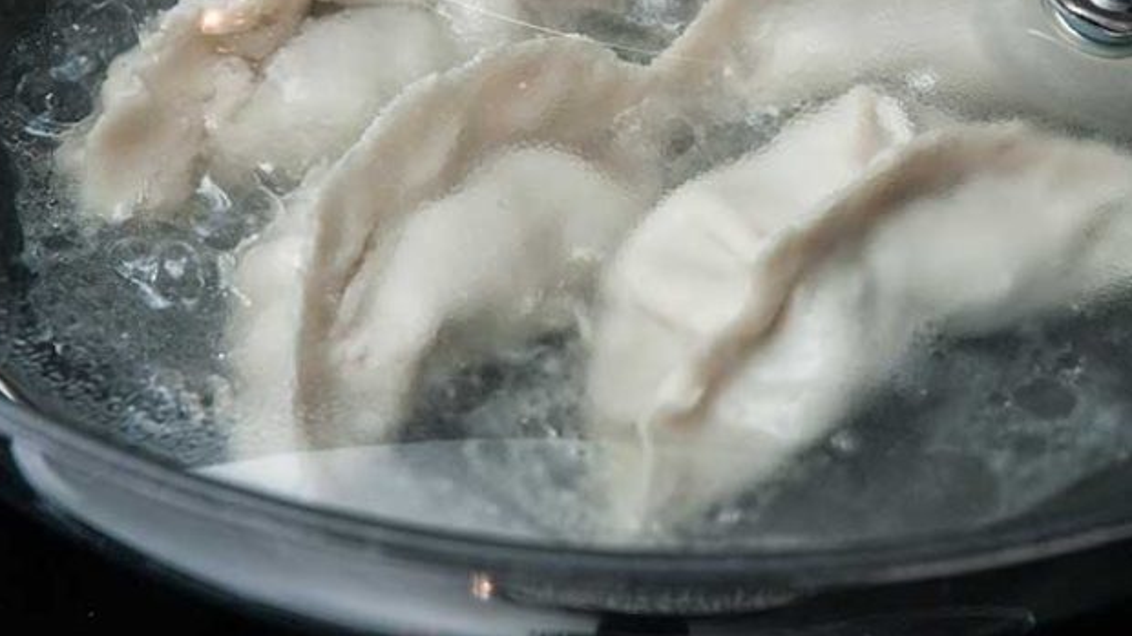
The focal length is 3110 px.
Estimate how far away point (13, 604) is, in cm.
45.1
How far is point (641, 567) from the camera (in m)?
0.362
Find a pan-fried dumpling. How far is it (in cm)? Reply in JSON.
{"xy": [937, 22], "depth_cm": 45.1}
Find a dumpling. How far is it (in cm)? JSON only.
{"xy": [840, 286], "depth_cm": 43.0}
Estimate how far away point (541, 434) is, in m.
0.420
